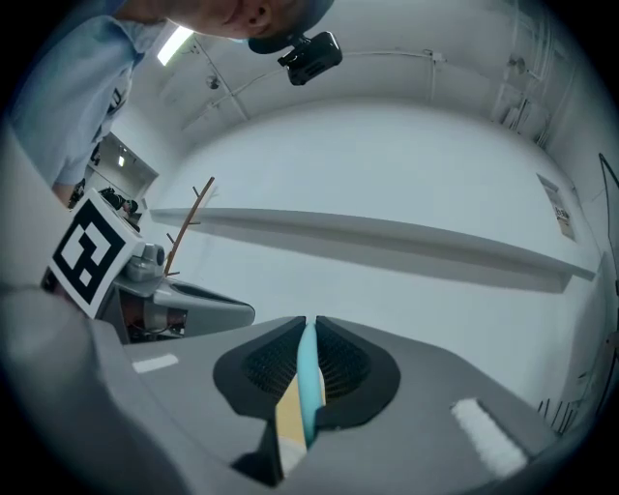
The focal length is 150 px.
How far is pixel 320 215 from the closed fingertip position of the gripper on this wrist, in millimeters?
567

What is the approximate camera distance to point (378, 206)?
552mm

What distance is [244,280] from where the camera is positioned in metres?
0.779

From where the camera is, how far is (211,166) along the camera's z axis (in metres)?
1.258

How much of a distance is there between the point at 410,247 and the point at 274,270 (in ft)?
2.239

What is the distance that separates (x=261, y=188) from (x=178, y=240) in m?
0.689

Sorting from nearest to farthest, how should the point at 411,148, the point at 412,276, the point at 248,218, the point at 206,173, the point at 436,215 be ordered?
1. the point at 436,215
2. the point at 412,276
3. the point at 411,148
4. the point at 248,218
5. the point at 206,173

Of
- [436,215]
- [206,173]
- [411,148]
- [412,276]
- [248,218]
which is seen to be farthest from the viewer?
[206,173]

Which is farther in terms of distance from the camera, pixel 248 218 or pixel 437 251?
pixel 248 218

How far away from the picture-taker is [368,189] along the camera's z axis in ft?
1.960

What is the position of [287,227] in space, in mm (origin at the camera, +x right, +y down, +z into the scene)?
(-133, -104, 837)

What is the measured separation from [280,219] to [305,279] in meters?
0.356

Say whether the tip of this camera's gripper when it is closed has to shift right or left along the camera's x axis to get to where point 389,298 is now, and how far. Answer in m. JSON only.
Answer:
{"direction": "right", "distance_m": 0.335}

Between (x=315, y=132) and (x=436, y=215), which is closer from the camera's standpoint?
(x=436, y=215)

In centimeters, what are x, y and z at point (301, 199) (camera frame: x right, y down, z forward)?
(-4.5, -22.0, 68.0)

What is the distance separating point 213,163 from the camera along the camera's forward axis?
1278 mm

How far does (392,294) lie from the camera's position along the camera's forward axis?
0.549 meters

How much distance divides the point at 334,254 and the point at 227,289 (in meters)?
0.655

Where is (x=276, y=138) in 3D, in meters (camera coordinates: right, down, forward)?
(-0.292, -0.905, 1.057)

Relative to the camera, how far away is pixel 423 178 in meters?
0.543

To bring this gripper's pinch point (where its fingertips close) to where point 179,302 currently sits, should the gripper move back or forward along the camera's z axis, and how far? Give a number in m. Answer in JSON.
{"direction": "back", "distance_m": 0.022}

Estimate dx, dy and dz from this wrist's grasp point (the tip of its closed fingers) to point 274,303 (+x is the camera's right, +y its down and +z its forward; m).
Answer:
(-0.171, 0.229, 0.570)

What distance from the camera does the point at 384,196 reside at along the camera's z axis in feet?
1.844

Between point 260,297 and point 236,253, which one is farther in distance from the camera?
point 236,253

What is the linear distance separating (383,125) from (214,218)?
1.503m

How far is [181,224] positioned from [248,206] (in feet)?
3.820

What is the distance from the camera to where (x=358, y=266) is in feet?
2.098
